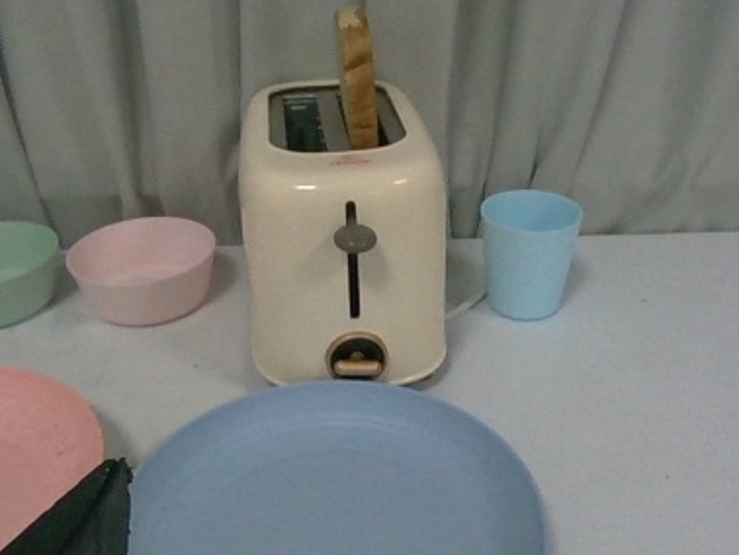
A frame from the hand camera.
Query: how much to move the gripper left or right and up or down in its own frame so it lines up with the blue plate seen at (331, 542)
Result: 2.0 centimeters to the left and 25.7 centimeters down.
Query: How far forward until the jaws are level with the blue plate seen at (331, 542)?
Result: Roughly 21.8 centimeters.
